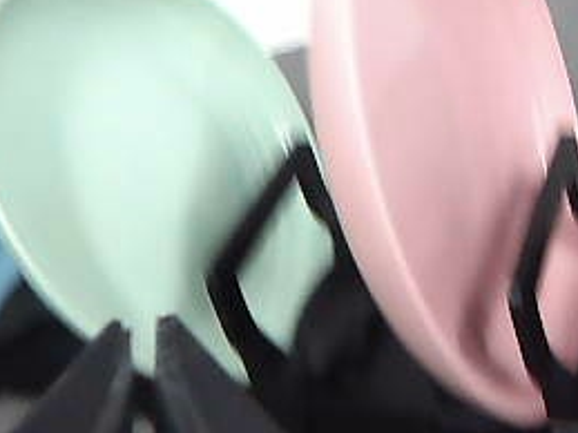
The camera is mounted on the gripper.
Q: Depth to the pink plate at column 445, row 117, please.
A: The pink plate at column 445, row 117 sits about 41.7 centimeters away.
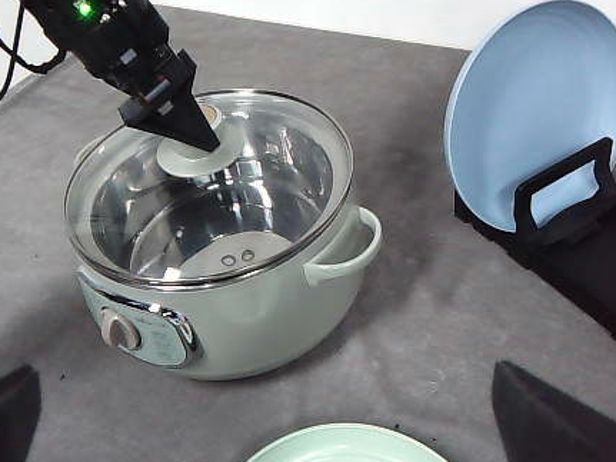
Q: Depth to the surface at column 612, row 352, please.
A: The surface at column 612, row 352 sits about 52.5 centimeters away.
